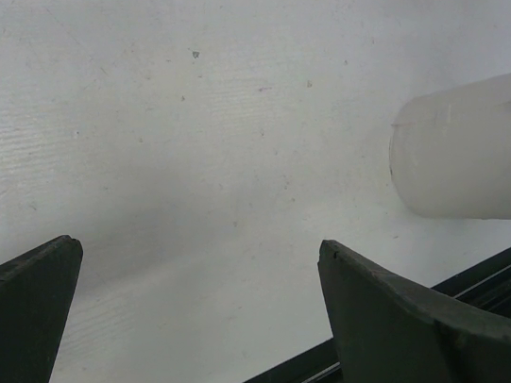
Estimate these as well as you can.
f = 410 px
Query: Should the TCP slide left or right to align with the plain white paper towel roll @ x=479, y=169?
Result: Right
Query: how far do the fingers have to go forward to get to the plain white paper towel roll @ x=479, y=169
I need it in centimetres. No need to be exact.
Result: 12 cm
